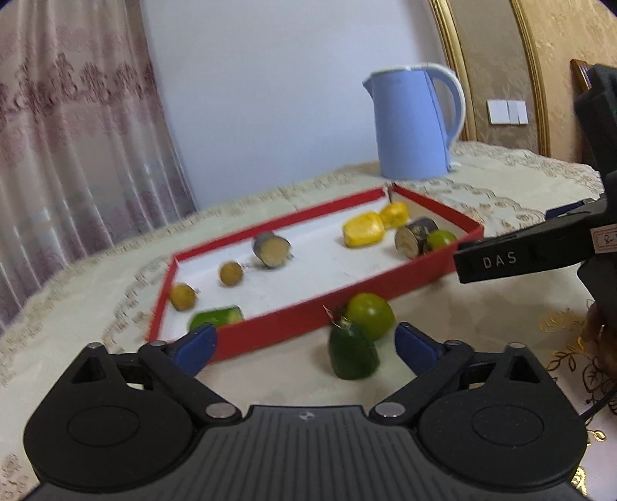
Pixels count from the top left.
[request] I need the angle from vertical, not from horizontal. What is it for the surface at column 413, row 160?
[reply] 8 deg
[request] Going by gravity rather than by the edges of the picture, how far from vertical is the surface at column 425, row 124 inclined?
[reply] 5 deg
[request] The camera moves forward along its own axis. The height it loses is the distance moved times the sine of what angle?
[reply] 26 deg
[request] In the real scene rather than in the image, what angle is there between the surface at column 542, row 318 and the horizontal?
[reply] 0 deg
